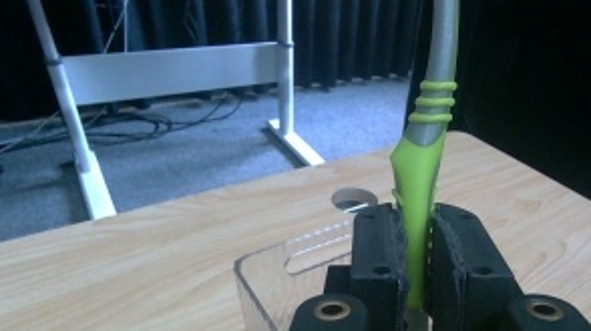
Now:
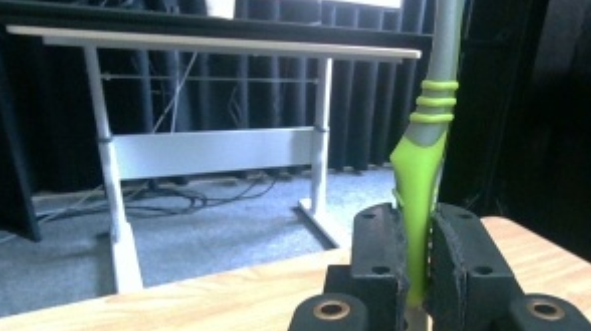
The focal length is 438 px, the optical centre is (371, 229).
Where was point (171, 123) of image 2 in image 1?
[123, 40]
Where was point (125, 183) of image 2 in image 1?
[83, 109]
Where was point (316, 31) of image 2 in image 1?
out of view
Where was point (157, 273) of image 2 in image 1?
[130, 201]
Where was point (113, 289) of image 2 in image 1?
[87, 218]
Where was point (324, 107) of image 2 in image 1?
[287, 19]
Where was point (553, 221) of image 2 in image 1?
[519, 134]
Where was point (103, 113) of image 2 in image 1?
[47, 32]
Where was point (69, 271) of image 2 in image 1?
[38, 203]
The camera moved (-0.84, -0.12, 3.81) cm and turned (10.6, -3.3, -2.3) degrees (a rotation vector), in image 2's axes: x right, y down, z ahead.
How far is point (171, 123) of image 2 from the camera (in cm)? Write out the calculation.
Same point in image 1: (123, 40)
Lens distortion: small
Without the rotation = (123, 40) rotated by (-10.6, 3.3, 2.3) degrees = (174, 126)
Disparity in x = 174 - 171 = 3 px, too small to triangulate
Depth: about 174.3 cm
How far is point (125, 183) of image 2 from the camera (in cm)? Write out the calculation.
Same point in image 1: (83, 109)
Lens distortion: small
Without the rotation = (83, 109) rotated by (-10.6, 3.3, 2.3) degrees = (130, 185)
Disparity in x = 130 - 125 = 5 px, too small to triangulate
Depth: about 187.1 cm
